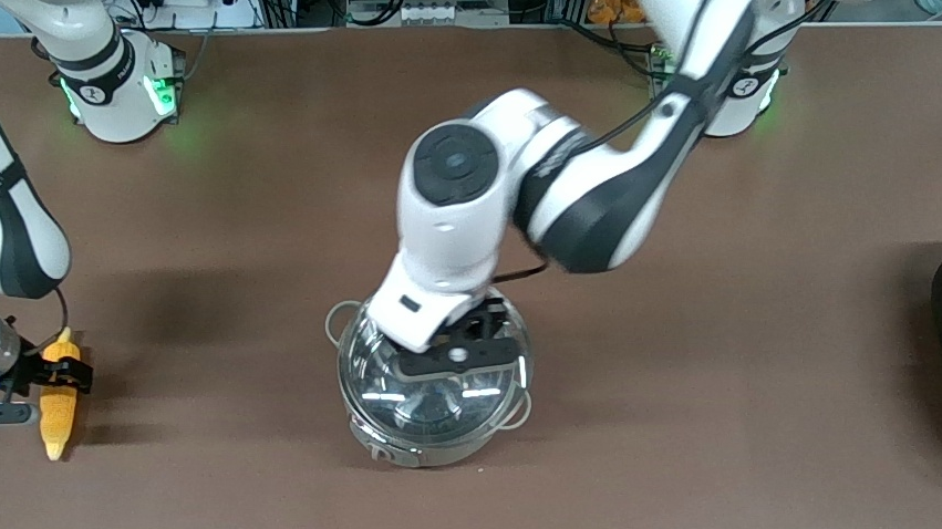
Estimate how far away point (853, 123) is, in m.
1.262
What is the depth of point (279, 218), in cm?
121.8
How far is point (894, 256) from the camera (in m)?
1.175
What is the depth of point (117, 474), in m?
1.077
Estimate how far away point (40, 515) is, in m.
1.058
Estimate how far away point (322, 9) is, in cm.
236.6
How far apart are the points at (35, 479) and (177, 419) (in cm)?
22.0
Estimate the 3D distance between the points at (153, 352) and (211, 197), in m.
0.287
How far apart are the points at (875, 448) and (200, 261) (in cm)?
107.2
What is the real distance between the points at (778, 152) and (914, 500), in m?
0.596
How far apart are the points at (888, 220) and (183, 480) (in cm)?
119.6
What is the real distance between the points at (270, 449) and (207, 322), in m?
0.236
